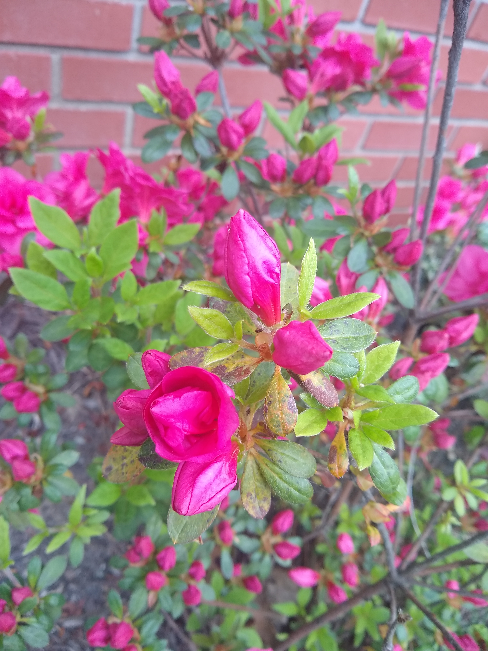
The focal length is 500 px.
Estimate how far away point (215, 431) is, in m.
0.148
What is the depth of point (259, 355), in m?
0.183
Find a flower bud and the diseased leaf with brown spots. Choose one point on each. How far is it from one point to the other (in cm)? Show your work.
Flower bud: pixel (254, 267), depth ≈ 16.0 cm
Diseased leaf with brown spots: pixel (280, 406), depth ≈ 16.4 cm
Offset in the image plane ≈ 4.6 cm
Depth offset = 16.4 - 16.0 = 0.4 cm
Straight-line distance = √(offset in the image plane² + depth offset²) = √(4.6² + 0.4²) = 4.6 cm
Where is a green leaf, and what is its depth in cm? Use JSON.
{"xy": [399, 416], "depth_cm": 18.1}
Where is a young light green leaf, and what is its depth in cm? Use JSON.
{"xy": [379, 362], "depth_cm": 19.1}
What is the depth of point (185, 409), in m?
0.141
